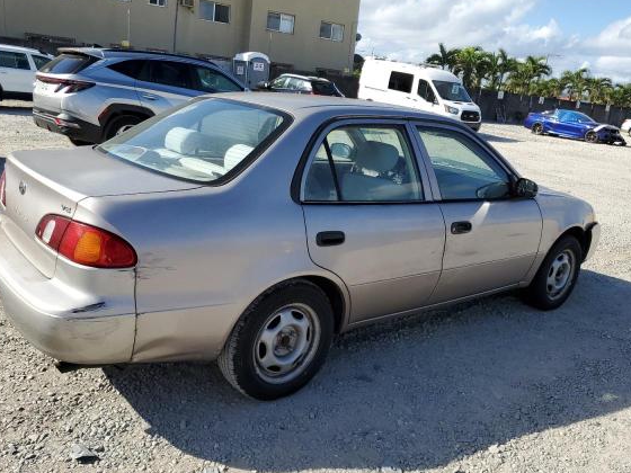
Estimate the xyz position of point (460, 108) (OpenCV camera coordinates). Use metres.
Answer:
(5.13, -4.53, 21.22)

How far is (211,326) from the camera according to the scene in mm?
2865

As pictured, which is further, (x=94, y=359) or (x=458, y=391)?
(x=458, y=391)

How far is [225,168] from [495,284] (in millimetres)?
2346

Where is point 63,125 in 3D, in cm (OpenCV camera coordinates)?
(-368, -162, 872)

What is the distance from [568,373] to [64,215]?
3304 millimetres

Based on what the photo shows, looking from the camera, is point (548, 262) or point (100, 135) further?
point (100, 135)

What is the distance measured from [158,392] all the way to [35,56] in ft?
51.6

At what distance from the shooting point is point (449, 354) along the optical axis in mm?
4097

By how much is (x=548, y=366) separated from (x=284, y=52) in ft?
99.9

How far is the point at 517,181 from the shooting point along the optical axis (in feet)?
14.4

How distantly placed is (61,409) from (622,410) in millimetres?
3243

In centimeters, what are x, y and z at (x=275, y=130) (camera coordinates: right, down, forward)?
(-22, -58, 327)

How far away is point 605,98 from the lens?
59521 millimetres

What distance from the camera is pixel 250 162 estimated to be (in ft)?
10.1

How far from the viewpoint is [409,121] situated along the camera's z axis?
12.7 feet

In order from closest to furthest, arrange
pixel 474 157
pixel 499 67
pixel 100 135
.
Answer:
pixel 474 157 → pixel 100 135 → pixel 499 67

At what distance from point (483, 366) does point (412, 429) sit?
1006 mm

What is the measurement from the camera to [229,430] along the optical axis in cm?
302

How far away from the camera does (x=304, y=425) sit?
10.3 feet

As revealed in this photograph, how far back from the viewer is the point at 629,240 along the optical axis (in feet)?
26.5

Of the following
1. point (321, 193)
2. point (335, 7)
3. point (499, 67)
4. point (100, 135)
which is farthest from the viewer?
point (499, 67)
